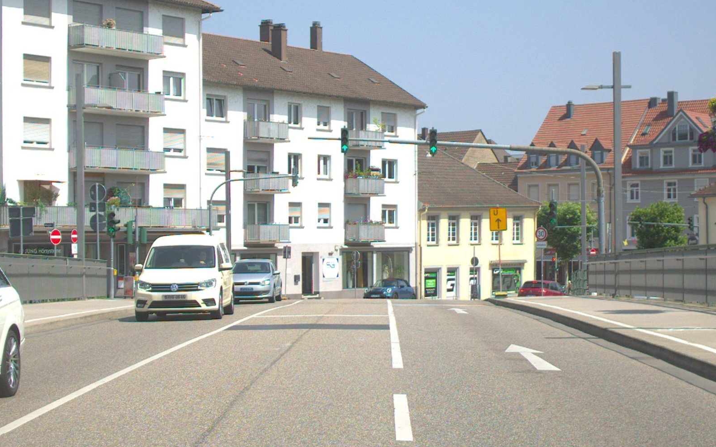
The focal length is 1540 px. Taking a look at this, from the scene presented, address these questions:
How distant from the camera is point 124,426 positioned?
1168 cm

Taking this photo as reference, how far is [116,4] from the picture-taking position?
74449mm

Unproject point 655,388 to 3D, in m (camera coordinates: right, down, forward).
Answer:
(2.92, 1.61, 15.19)

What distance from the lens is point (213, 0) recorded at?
260 feet

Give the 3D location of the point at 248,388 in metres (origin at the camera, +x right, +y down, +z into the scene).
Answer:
(-1.03, 1.55, 14.49)

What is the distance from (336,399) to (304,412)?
1.00 metres

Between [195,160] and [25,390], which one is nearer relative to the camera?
[25,390]

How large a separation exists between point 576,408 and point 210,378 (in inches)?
171

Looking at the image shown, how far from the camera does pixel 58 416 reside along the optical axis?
40.6 ft

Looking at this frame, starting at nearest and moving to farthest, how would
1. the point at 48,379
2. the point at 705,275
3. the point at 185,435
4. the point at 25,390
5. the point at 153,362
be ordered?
the point at 185,435 < the point at 25,390 < the point at 48,379 < the point at 153,362 < the point at 705,275

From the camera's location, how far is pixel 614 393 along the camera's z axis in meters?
14.6

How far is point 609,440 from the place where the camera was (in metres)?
11.0

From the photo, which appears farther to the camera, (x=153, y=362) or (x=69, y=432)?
(x=153, y=362)

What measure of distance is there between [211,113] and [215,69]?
92.4 inches

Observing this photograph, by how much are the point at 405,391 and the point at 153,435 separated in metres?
3.69

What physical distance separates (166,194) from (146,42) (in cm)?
769

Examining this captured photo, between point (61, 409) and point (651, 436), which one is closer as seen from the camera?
point (651, 436)

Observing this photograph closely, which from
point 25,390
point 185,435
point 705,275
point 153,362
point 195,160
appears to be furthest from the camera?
point 195,160

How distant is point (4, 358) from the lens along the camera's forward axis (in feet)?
43.8

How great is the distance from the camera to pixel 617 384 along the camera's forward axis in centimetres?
1558

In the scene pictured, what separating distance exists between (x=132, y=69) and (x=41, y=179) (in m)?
8.30

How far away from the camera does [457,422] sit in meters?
12.0

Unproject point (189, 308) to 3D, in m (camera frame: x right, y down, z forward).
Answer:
(-3.44, 1.72, 31.43)
